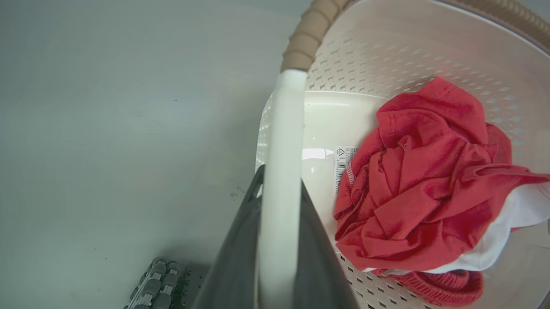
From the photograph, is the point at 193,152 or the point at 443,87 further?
the point at 193,152

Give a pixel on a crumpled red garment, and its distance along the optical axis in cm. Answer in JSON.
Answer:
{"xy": [421, 180], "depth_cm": 17.7}

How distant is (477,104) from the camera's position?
0.577ft

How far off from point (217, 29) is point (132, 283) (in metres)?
0.46

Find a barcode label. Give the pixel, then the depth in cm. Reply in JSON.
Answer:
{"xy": [342, 165], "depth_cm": 21.7}

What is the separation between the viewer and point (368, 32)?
0.13 metres

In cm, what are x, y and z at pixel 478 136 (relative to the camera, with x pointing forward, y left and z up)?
(17.3, -17.5, 2.3)

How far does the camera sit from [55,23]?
0.883 ft

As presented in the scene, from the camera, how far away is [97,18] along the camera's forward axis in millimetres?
287

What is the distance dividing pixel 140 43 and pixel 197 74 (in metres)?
0.09

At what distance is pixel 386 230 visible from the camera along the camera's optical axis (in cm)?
17.2

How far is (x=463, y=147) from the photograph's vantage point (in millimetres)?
171

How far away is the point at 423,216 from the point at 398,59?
0.416 ft

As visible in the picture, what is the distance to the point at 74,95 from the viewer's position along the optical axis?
0.29 metres

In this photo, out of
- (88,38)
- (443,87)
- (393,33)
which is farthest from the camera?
(88,38)

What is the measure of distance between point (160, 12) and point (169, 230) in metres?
0.35

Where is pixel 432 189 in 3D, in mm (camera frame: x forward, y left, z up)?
(169, -130, -22)

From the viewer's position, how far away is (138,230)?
1.101 feet

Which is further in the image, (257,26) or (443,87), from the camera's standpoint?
(257,26)
